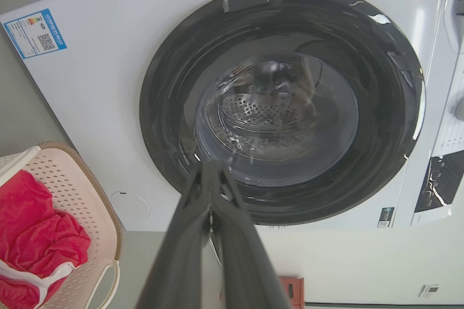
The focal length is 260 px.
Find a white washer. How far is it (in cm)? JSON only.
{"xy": [88, 35], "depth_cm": 43.1}
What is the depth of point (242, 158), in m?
0.57
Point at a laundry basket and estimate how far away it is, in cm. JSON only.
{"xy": [50, 160], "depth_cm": 44.5}
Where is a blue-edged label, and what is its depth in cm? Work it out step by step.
Position in the image: (34, 32)
Edge pixels: (28, 15), (41, 53)
Span in the image = sqrt((41 - 28)**2 + (53 - 15)**2) = 40 px
Actual span ~ 6.5 cm
Distance = focal length * actual span / span in the image = 260 * 6.5 / 40 = 42.2 cm
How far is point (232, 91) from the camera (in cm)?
49.7
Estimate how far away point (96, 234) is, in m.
0.53
